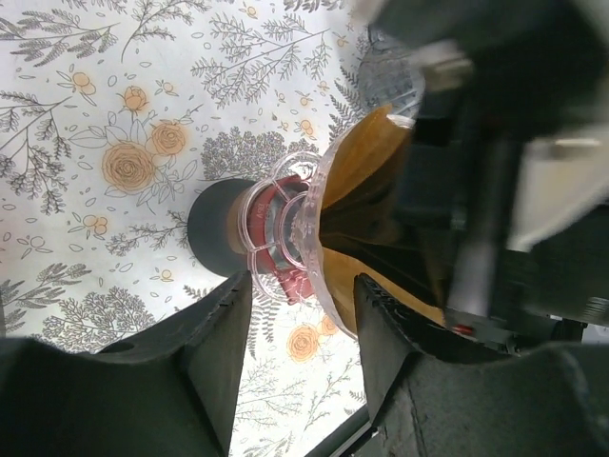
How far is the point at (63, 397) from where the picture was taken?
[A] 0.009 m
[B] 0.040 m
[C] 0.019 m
B

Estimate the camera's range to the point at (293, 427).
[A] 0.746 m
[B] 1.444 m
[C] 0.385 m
C

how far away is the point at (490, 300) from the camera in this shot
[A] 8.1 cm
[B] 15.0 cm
A

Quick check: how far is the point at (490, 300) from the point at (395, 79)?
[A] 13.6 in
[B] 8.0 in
A

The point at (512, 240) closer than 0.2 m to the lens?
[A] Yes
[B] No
A

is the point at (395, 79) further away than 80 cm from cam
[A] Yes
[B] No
B

